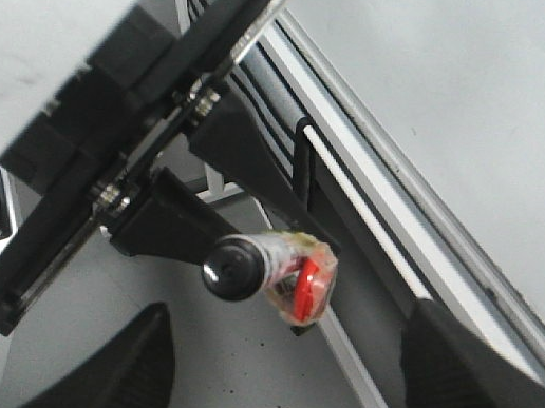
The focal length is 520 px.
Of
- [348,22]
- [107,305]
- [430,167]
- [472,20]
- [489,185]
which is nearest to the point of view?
[472,20]

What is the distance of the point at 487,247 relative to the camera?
0.30 m

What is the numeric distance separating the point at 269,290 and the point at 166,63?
0.239 feet

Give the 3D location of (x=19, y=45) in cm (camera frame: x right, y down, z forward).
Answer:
(-4.0, -2.5, 8.5)

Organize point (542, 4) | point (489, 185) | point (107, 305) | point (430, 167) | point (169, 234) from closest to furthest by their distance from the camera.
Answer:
point (169, 234) < point (542, 4) < point (489, 185) < point (430, 167) < point (107, 305)

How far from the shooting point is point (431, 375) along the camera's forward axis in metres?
0.10

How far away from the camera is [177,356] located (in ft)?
3.79

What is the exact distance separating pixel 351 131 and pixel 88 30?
1.200 ft

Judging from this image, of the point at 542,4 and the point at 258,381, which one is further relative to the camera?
the point at 258,381

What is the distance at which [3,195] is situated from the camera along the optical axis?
1.447 feet

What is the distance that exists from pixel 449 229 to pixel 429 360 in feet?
0.80

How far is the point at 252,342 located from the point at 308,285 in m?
1.05

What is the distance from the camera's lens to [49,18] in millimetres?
85

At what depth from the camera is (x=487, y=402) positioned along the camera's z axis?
74 mm

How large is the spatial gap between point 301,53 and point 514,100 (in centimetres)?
27.0

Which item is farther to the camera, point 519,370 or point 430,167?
point 430,167

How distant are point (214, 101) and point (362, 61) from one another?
0.762 ft

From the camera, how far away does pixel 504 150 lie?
0.26 metres

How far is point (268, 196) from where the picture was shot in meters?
0.17

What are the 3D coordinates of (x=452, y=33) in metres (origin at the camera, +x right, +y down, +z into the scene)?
(0.093, -0.089, 0.265)

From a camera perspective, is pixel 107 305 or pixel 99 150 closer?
pixel 99 150

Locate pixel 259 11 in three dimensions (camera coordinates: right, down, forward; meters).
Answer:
(-0.004, -0.063, 0.170)

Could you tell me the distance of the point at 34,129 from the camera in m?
0.14
